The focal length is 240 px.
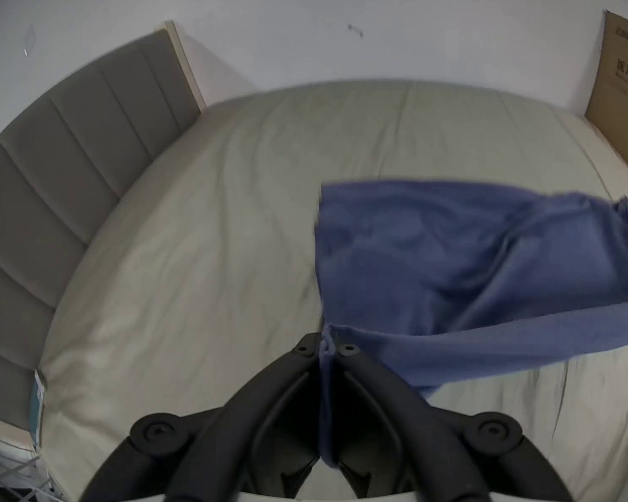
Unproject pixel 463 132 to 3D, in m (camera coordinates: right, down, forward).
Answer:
(0.281, -0.221, 0.356)

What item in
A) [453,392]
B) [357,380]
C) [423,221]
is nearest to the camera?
[357,380]

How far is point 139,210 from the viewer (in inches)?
15.80

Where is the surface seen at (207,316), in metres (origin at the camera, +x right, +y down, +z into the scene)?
(-0.116, 0.073, 0.240)

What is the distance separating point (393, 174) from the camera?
316 millimetres

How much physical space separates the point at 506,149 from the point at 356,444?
0.481m

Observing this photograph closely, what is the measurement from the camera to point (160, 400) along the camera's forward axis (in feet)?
0.620

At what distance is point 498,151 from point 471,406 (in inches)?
15.62

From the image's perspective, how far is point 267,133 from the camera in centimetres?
46.0

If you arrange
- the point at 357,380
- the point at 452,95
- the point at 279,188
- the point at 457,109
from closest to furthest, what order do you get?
the point at 357,380
the point at 279,188
the point at 457,109
the point at 452,95

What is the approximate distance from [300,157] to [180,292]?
0.904 feet

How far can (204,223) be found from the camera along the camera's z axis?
32.8cm

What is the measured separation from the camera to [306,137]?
1.374ft

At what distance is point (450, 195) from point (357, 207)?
11.5cm

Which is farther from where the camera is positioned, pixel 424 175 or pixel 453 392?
pixel 424 175

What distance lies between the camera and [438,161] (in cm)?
31.8

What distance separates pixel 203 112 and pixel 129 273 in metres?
0.670

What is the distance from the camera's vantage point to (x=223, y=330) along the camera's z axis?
0.228m

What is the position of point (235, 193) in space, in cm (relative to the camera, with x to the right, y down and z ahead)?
(-12.2, -8.9, 35.3)

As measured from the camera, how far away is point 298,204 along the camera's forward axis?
0.312 meters

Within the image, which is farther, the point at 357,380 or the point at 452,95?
the point at 452,95

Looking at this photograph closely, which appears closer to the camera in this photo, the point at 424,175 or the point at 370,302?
the point at 370,302

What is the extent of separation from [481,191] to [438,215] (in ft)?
0.274
